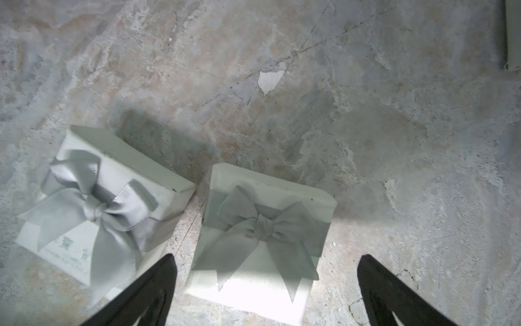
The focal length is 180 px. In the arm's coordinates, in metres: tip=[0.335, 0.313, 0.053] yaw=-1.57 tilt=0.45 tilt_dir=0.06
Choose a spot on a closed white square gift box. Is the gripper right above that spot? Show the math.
Closed white square gift box: at (262, 240)
Where the gripper would land: (266, 256)
Offset right in the image ~ -0.003 m
Offset up in the image ~ 0.009 m
Image right, in the arm's axes = (cos(yaw), sin(yaw)) = (cos(-1.57), sin(-1.57)) = (0.001, -1.000)
Image up, in the arm's axes = (-sin(yaw), cos(yaw)) = (1.000, 0.001)
Move = offset right * image right + offset up * image up = -0.003 * (0.001, -1.000) + 0.009 * (1.000, 0.001) = (0.009, 0.003) m
Goal = tip + move = (0.335, 0.313) + (0.009, 0.003) = (0.344, 0.316) m
Distance to move = sqrt(0.009**2 + 0.003**2) = 0.009 m
Lined up (within 0.02 m)? 0.009 < 0.02, so yes
